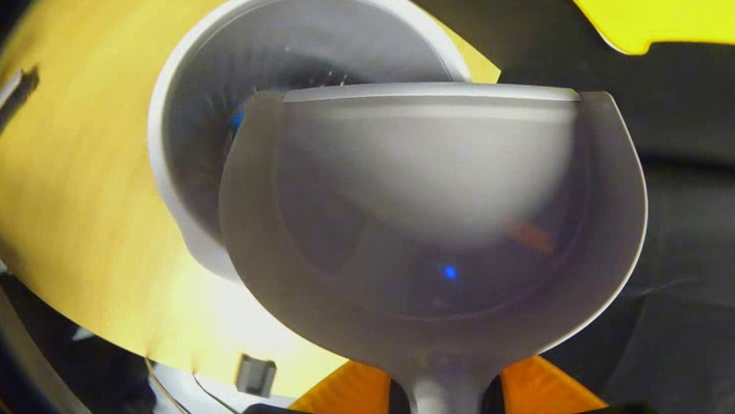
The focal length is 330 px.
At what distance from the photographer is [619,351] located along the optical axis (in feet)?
1.25

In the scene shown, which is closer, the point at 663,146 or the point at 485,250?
the point at 485,250

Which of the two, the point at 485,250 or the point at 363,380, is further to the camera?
the point at 485,250

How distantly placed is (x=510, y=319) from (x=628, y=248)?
67 millimetres

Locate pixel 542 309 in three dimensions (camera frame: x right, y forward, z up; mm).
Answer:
(78, 127, -56)

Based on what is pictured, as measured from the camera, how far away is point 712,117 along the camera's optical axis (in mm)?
204

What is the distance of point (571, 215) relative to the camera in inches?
5.71

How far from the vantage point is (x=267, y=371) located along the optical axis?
0.37 meters

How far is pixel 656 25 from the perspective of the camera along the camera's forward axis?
0.17 m

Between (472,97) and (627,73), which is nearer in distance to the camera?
(472,97)

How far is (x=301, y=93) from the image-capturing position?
171 millimetres

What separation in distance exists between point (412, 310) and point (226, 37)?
0.769ft

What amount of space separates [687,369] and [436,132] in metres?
0.60

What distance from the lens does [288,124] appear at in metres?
0.17

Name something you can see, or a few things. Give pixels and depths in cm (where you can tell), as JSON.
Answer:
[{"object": "dustpan", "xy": [436, 222], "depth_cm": 16.2}, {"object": "open bin", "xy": [280, 45]}]

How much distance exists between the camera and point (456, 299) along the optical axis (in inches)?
5.90

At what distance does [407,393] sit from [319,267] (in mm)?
88

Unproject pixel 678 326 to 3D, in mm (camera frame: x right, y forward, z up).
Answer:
(488, 305, -239)
